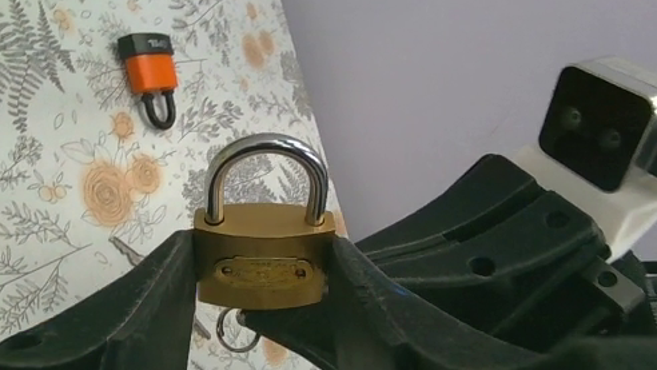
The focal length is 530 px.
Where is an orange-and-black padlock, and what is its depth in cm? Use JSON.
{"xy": [146, 54], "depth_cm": 38.5}
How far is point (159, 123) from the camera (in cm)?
39.8
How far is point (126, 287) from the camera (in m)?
0.10
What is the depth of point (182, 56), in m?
0.46
